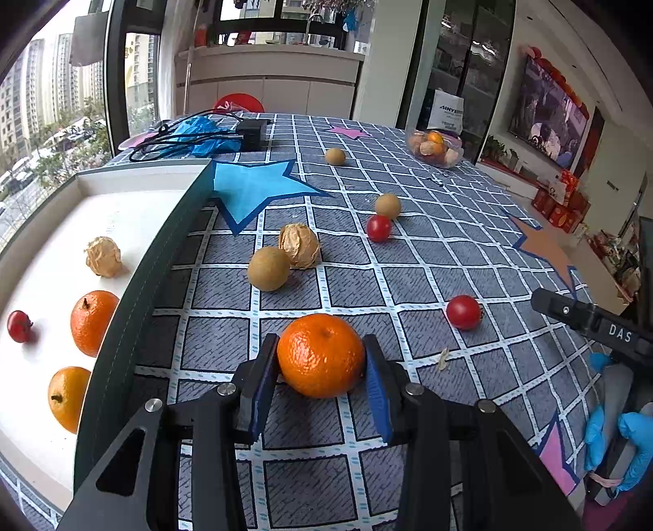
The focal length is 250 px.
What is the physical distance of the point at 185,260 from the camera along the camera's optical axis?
161mm

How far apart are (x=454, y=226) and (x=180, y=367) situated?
0.919 ft

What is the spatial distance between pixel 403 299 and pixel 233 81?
1614 millimetres

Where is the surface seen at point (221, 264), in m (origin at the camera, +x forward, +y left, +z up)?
(0.163, 0.068, 0.010)

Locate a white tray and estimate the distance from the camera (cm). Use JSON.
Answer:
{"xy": [135, 180], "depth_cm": 20.7}

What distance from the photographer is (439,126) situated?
1.395 m

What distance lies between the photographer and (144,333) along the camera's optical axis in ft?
0.381

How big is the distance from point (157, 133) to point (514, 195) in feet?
10.534

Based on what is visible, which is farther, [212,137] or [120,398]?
[212,137]

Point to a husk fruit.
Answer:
[103,256]

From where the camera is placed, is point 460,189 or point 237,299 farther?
point 460,189

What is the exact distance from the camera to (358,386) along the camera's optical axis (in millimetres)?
118

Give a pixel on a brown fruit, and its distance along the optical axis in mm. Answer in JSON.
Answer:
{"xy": [268, 268], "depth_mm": 139}

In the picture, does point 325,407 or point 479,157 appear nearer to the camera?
point 325,407

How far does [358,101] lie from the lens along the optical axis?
4.163 feet

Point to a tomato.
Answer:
(18, 326)

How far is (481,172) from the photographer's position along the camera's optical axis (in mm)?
440

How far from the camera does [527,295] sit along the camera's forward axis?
0.614 feet

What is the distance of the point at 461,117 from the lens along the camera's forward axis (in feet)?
4.402

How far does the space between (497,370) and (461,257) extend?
11.5 cm

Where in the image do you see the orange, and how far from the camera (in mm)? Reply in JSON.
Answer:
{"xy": [321, 354], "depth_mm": 93}

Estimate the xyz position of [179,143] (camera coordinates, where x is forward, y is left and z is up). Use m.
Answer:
(0.288, 0.208, 0.199)
